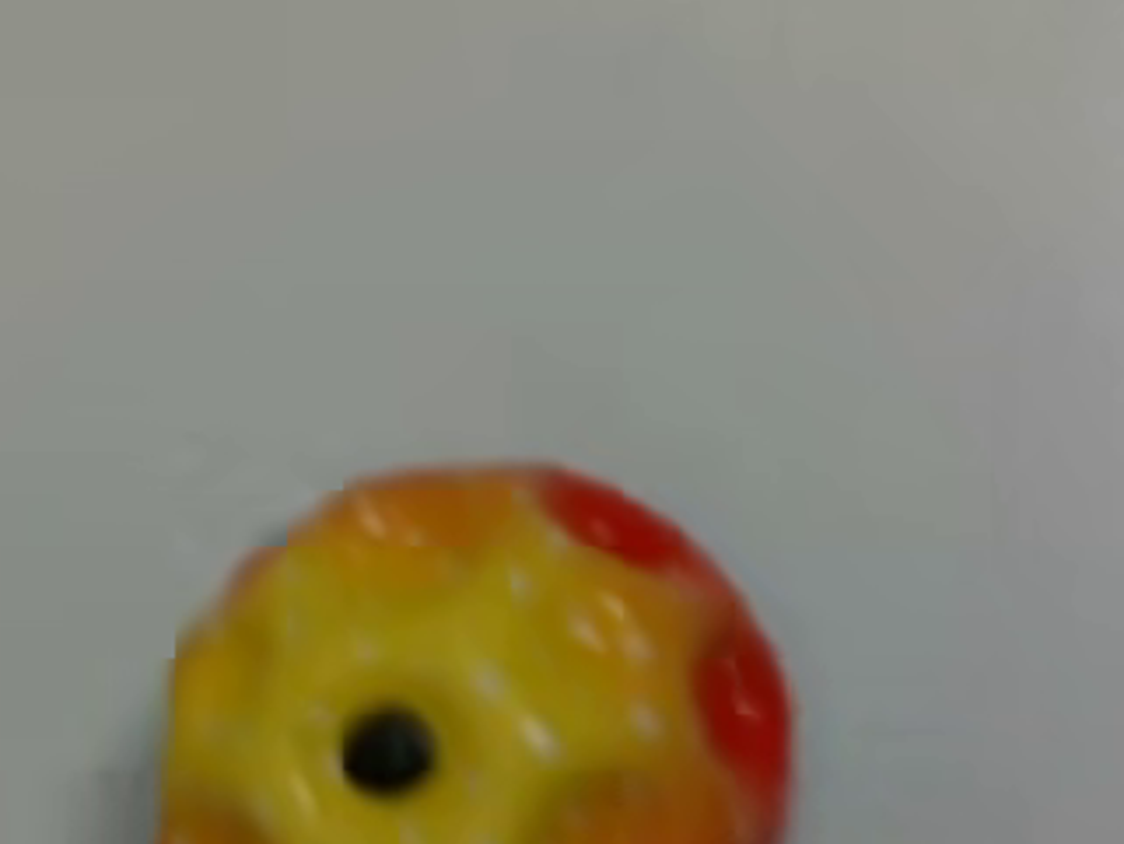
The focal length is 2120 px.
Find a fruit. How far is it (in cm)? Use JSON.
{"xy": [474, 768], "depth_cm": 20.1}
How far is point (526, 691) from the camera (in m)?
0.202
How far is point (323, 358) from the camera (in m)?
0.246
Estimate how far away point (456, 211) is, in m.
0.247
